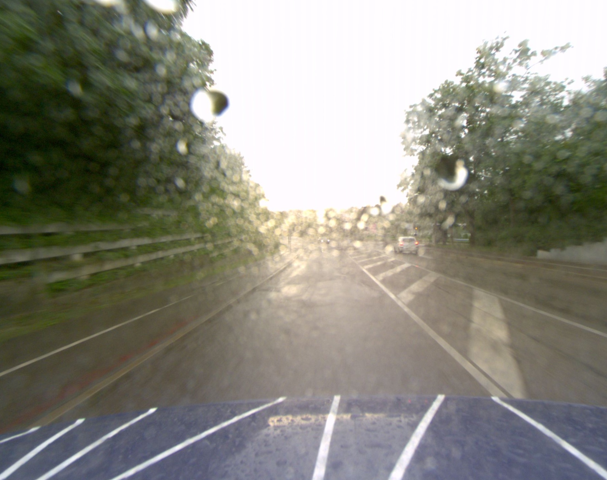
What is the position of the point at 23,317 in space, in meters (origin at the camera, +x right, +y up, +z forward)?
(-5.73, -1.61, 7.12)

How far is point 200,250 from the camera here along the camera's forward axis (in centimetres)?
1645

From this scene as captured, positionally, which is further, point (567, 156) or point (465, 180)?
point (465, 180)

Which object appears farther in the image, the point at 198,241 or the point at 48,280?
the point at 198,241

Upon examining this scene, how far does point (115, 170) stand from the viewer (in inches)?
425

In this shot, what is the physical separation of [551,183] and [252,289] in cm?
1320

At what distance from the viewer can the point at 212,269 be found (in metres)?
16.9

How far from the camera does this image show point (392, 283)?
35.0ft

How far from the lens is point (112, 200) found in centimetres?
1064

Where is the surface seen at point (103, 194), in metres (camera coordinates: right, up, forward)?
(-6.26, 1.45, 10.67)

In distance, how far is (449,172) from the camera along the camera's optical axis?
78.3 feet

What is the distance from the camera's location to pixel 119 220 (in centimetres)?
1078

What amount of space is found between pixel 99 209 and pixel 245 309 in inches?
266

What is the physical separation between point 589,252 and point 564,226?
216 centimetres

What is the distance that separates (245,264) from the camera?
20.3 meters

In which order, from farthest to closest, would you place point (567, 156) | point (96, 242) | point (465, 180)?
1. point (465, 180)
2. point (567, 156)
3. point (96, 242)

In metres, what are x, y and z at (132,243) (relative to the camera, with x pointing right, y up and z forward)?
(-5.70, -0.12, 11.23)

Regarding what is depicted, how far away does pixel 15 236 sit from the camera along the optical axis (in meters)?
7.47

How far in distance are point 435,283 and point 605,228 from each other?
7478 mm

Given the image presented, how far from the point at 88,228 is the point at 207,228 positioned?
8.99m

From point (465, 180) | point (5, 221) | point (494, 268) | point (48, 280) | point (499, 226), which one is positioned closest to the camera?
point (5, 221)

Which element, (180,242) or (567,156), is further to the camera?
(180,242)

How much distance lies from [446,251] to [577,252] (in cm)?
1404
